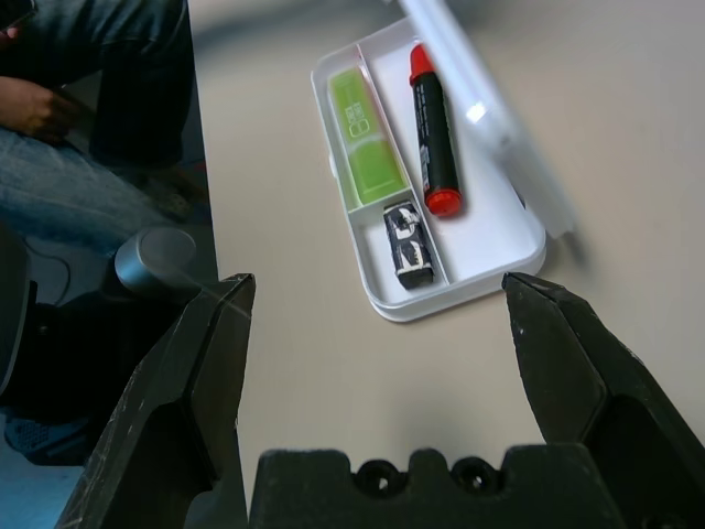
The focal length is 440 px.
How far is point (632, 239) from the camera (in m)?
0.183
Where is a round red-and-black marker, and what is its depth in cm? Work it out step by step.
Location: (434, 133)
Edge pixels: (417, 133), (449, 128)
Apparent size = √((449 - 417)² + (133 - 128)²) = 32 px
Actual size ≈ 1.7 cm
Distance = focal length · actual size / apparent size = 440 · 1.7 / 32 = 23.4 cm
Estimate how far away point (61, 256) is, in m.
1.560
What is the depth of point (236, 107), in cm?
33.4
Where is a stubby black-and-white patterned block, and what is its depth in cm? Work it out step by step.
Location: (409, 245)
Edge pixels: (391, 249), (428, 241)
Apparent size = √((428 - 391)² + (249 - 241)²) = 38 px
Actual size ≈ 1.8 cm
Distance = focal length · actual size / apparent size = 440 · 1.8 / 38 = 20.8 cm
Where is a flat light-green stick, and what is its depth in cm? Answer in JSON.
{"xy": [359, 121], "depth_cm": 26.5}
